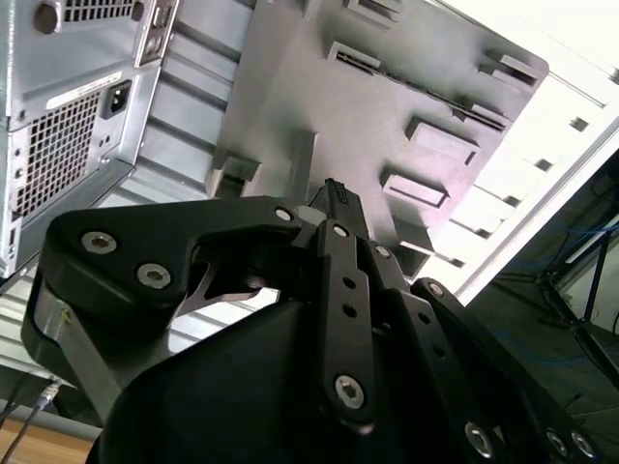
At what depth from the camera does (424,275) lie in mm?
395

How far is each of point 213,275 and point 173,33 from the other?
250 mm

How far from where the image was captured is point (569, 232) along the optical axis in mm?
1230

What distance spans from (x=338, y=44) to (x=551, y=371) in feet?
6.383

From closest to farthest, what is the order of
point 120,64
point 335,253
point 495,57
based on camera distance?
point 335,253 < point 120,64 < point 495,57

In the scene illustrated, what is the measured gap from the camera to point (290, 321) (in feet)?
0.281

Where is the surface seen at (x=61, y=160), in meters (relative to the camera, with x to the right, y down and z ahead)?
(-0.150, -0.041, 0.230)

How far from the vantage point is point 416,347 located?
85 mm

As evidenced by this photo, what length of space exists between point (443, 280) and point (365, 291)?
0.327m

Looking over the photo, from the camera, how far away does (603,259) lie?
1131mm

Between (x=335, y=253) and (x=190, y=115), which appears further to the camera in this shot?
(x=190, y=115)

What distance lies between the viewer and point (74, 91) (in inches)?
7.26

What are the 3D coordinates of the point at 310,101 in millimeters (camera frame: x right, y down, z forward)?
(2, -100, 301)

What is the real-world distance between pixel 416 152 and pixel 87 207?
255 millimetres

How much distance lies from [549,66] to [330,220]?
0.265m

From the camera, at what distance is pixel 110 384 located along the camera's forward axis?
67mm

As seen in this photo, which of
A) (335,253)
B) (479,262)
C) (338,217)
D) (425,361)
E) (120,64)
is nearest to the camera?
(425,361)

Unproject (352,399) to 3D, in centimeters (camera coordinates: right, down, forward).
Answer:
(0.8, 2.9, 6.5)

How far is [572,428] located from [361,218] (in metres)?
0.088

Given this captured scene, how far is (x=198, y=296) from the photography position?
0.102 m

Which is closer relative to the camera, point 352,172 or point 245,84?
point 245,84

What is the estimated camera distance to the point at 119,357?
0.070 metres

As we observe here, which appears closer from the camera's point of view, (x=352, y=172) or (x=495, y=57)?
(x=495, y=57)
